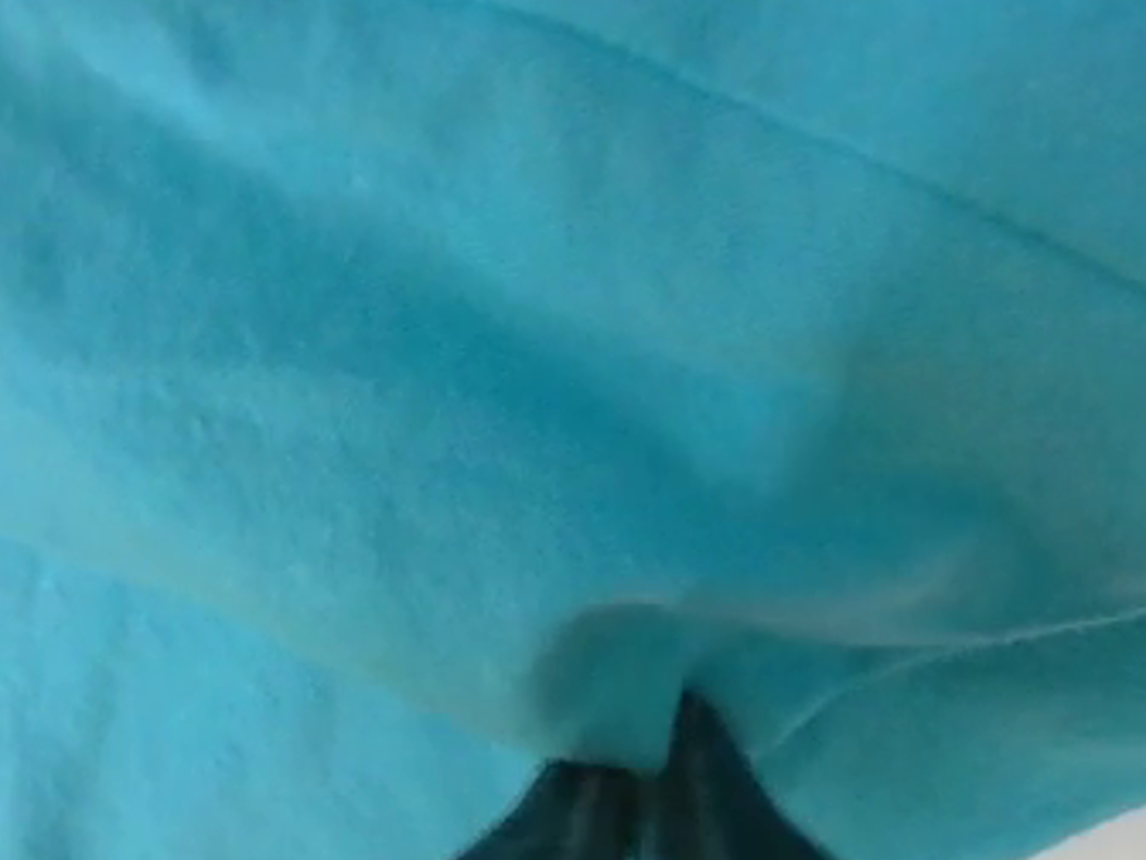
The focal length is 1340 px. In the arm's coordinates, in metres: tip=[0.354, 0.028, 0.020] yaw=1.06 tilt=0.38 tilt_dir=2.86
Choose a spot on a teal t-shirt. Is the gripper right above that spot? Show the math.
Teal t-shirt: pixel (601, 244)
Spot straight below the gripper: (645, 738)
Error right in the image ≈ -0.001 m
Error up in the image ≈ 0.060 m
Image right, in the arm's axes = (cos(yaw), sin(yaw)) = (cos(1.06), sin(1.06)) = (0.489, 0.872)
Image up, in the arm's axes = (-sin(yaw), cos(yaw)) = (-0.872, 0.489)
Move = error right * image right + error up * image up = -0.001 * (0.489, 0.872) + 0.060 * (-0.872, 0.489) = (-0.053, 0.028) m
New position = tip + move = (0.354, 0.028) + (-0.053, 0.028) = (0.301, 0.056) m
Length of the move = sqrt((-0.053)^2 + 0.028^2) = 0.060 m
Lined up (within 0.02 m)? 0.060 >= 0.02, so no
